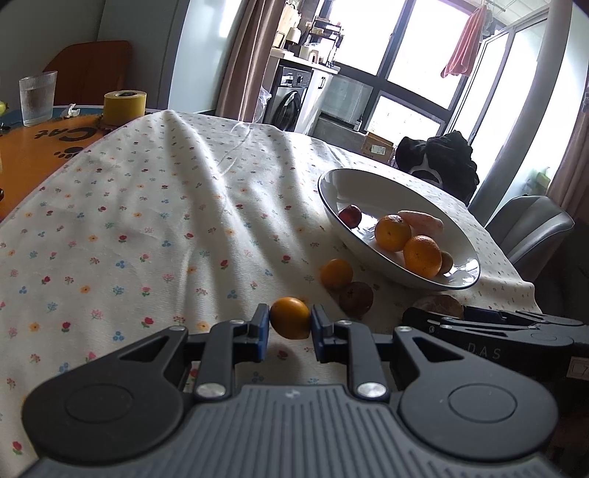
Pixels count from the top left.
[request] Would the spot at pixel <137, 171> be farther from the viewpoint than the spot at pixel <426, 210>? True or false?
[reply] False
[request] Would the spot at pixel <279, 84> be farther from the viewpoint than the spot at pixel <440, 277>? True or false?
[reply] True
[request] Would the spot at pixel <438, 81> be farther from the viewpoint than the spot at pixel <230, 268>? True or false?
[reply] True
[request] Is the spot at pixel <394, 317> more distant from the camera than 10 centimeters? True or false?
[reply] True
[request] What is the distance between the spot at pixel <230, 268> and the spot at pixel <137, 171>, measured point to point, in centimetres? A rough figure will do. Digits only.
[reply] 18
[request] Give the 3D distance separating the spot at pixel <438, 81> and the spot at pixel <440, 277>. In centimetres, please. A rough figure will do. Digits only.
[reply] 276
